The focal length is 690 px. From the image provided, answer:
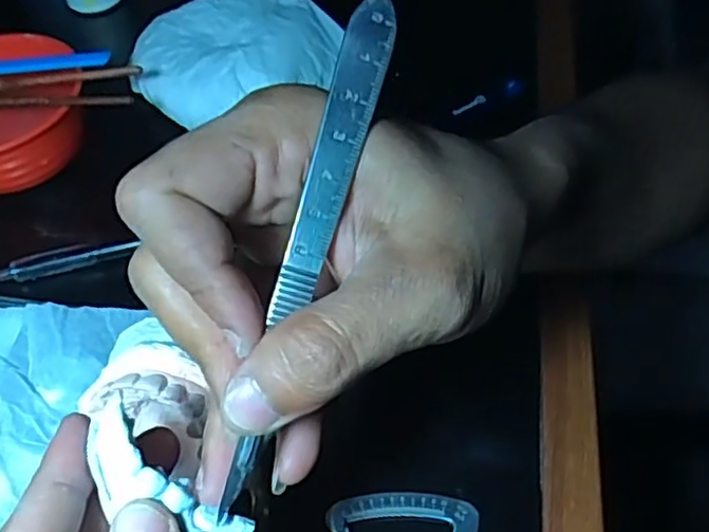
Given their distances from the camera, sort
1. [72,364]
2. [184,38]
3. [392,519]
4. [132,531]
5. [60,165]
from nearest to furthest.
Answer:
[132,531], [392,519], [72,364], [60,165], [184,38]

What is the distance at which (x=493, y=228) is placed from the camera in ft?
0.619

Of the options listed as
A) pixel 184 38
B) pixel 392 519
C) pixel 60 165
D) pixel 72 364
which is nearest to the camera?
pixel 392 519

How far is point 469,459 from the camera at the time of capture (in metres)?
0.295

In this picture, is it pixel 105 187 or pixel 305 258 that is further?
pixel 105 187

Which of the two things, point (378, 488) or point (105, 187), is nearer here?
point (378, 488)

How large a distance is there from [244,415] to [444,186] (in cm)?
7.9

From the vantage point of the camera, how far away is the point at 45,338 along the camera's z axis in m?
0.324

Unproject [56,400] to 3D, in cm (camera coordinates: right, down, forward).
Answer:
(-14.1, 6.4, 31.6)

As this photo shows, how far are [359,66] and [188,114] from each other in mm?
269

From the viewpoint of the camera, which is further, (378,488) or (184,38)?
(184,38)

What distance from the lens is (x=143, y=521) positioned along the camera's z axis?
0.168m

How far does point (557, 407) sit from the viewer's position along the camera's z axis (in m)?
0.306

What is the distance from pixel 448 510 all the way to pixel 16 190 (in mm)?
312

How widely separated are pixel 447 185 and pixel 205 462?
10.0cm

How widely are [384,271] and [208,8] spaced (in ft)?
1.186

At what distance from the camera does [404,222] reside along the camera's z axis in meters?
0.183

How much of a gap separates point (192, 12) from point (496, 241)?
0.357 meters

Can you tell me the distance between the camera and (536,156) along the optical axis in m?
0.226

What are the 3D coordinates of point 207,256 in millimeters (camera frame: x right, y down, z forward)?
(-36, -2, 167)

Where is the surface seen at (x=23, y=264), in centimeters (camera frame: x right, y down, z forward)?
(-18.2, 0.0, 37.5)

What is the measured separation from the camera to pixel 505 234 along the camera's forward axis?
192 mm

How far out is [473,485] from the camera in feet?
0.944
